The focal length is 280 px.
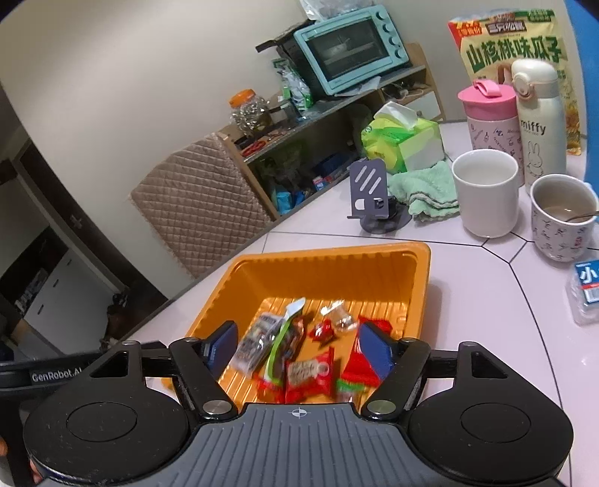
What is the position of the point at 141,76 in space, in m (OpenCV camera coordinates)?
(-0.700, -0.809, 0.901)

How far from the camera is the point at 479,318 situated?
0.24 m

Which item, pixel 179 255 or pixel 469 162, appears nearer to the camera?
pixel 469 162

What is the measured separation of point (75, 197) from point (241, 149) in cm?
88.9

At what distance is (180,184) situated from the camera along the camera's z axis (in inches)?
39.61

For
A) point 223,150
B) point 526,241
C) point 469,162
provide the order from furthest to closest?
point 223,150 > point 469,162 > point 526,241

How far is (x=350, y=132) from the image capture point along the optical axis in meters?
1.27

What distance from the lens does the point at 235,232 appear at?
1.15m

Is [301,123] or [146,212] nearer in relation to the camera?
[301,123]

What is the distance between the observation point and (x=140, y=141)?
1.05 meters

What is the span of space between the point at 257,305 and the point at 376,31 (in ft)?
3.85

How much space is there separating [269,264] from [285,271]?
24 mm

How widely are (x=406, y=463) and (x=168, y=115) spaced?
4.425 feet

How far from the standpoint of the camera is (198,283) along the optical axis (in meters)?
0.56

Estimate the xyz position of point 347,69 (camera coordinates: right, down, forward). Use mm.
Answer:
(191, -754, 921)

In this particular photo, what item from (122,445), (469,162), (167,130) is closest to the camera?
(122,445)

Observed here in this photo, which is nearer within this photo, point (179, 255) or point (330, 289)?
point (330, 289)

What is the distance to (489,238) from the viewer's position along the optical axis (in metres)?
0.29

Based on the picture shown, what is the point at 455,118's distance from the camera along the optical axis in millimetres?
990

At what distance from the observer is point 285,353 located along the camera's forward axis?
299 millimetres

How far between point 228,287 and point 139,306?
101.45 inches

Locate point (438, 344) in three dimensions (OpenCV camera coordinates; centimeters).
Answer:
(13.9, 8.5, 24.6)

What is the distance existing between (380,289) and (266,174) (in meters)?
1.08
